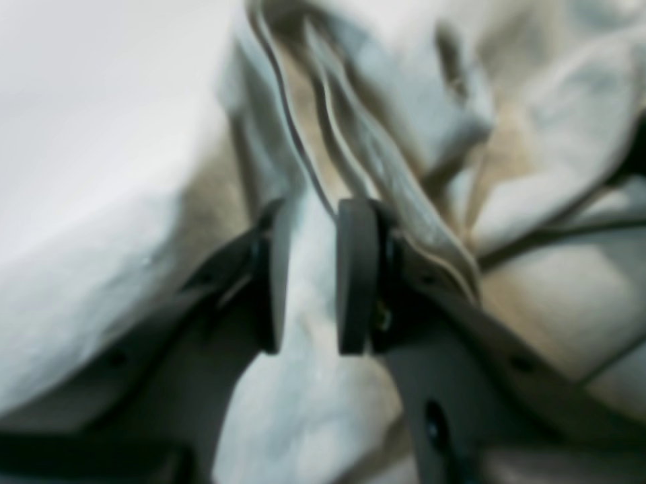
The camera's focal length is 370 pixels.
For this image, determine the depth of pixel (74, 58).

approximately 24.9 cm

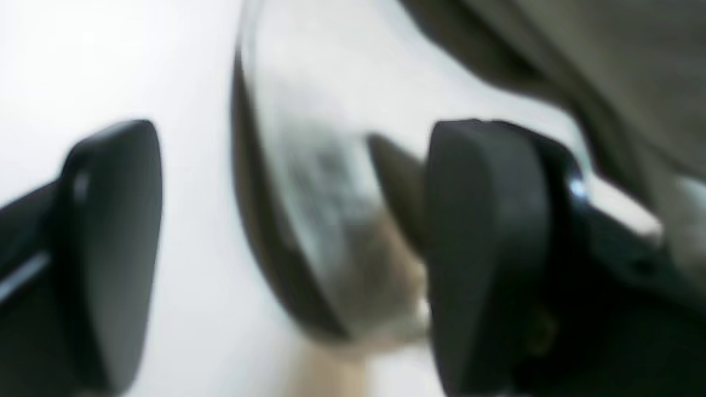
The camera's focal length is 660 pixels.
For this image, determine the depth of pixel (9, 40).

approximately 11.5 cm

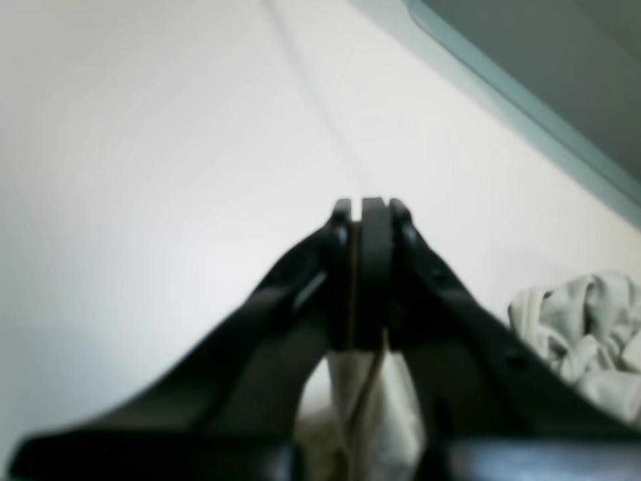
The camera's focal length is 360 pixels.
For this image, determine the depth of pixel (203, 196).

approximately 21.8 cm

